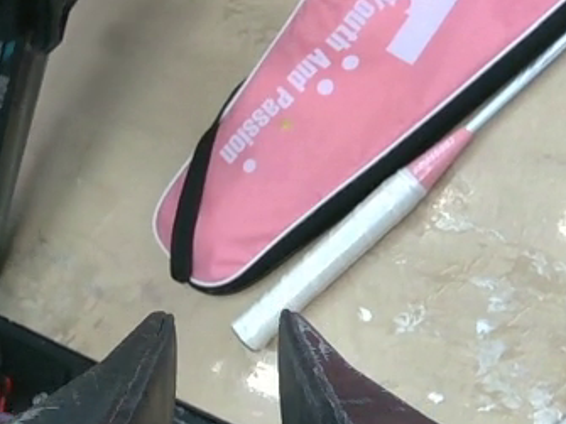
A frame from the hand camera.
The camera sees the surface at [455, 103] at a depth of 439 mm.
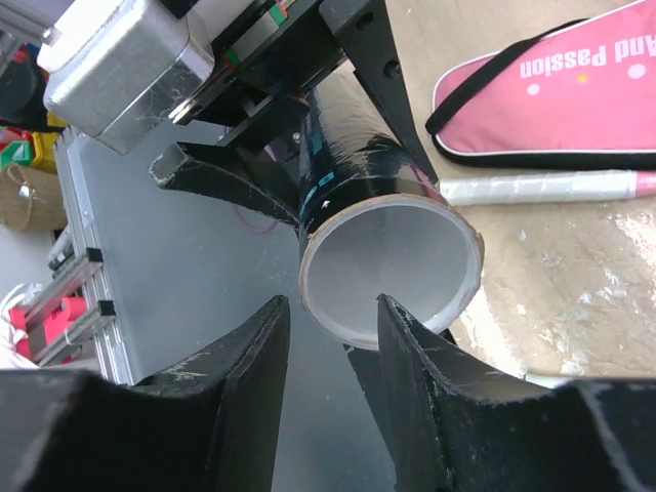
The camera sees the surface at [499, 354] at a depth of 385 mm.
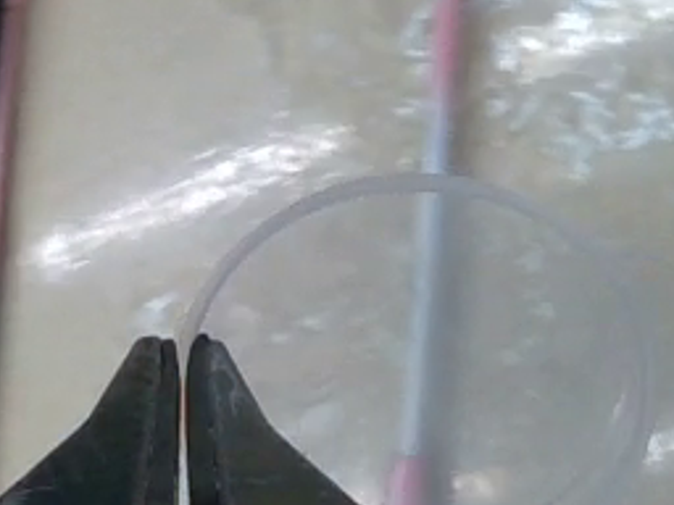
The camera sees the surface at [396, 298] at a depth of 313 mm.
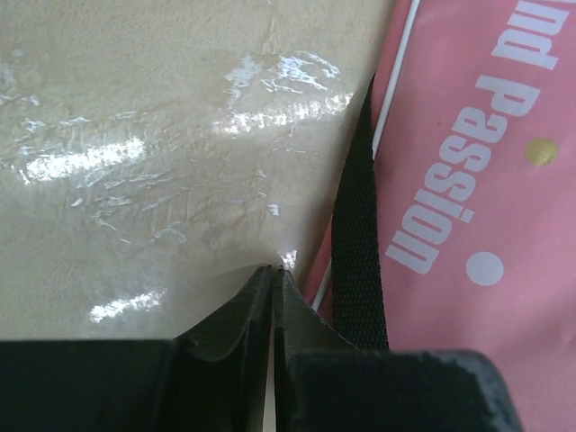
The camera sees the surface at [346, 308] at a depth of 132 mm.
